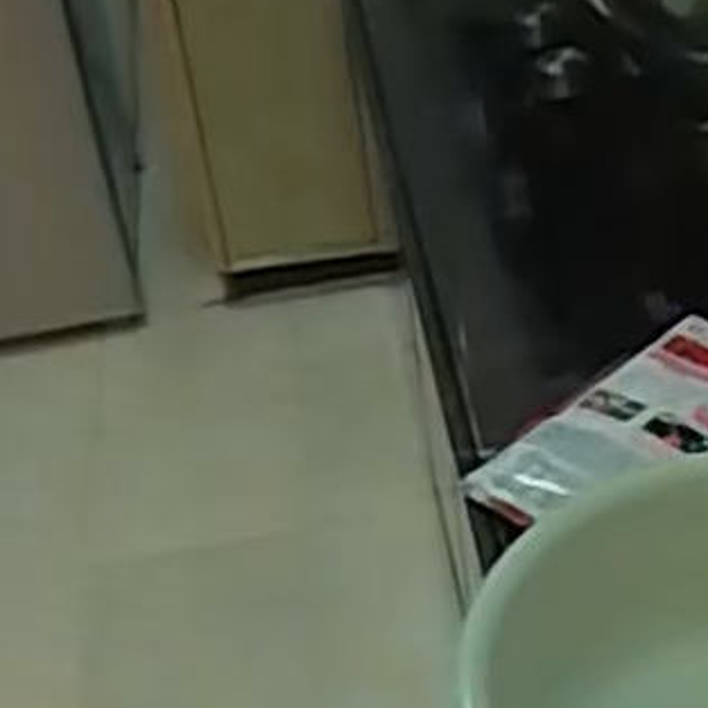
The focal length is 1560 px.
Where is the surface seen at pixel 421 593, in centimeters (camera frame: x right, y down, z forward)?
(7.0, 24.7, 160.1)

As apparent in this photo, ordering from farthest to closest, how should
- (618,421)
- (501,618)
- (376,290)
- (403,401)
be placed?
(376,290) → (403,401) → (618,421) → (501,618)

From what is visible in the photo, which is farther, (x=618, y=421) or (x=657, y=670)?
(x=618, y=421)

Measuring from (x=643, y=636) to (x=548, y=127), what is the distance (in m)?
0.550

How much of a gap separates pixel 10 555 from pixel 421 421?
0.527 meters

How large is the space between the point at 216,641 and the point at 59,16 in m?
0.746

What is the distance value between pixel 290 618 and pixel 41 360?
22.82 inches

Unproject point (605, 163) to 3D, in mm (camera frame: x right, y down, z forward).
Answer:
(178, -135, 1100)

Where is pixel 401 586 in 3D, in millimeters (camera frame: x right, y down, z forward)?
(50, 243, 1625)

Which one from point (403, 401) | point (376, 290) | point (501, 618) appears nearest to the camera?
point (501, 618)

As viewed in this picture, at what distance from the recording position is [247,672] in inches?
66.05

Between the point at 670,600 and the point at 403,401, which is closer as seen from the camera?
the point at 670,600

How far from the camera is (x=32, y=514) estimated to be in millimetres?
1893

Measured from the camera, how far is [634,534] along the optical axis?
63.7 centimetres

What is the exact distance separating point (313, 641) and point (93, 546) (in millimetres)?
335

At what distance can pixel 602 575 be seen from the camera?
64.3cm

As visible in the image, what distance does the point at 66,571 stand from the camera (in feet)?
6.077

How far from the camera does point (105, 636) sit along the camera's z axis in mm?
1791

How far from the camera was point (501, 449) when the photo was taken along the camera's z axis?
81.5 cm

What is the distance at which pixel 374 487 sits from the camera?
1720mm

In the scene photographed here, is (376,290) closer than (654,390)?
No

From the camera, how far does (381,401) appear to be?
1.788 m

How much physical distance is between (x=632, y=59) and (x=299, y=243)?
4.088 feet
